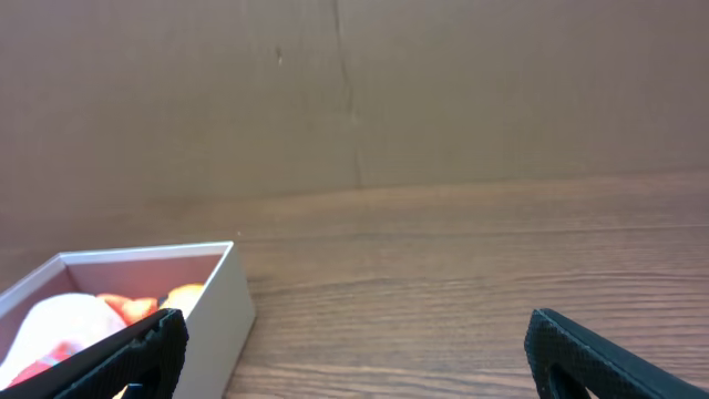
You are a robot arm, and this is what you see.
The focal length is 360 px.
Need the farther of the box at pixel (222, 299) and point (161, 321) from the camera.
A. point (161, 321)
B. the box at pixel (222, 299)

B.

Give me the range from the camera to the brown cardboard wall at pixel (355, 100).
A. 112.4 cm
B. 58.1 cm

B.

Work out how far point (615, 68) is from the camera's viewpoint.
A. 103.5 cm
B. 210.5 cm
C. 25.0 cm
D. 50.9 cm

D.

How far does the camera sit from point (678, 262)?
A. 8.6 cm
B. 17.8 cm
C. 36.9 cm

C.

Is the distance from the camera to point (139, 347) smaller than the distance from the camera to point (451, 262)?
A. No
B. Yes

B.

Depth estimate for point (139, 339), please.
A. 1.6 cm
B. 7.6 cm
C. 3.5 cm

B.

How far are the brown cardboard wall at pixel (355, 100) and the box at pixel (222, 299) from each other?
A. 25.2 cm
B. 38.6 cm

B.

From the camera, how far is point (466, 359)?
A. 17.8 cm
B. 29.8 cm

B.

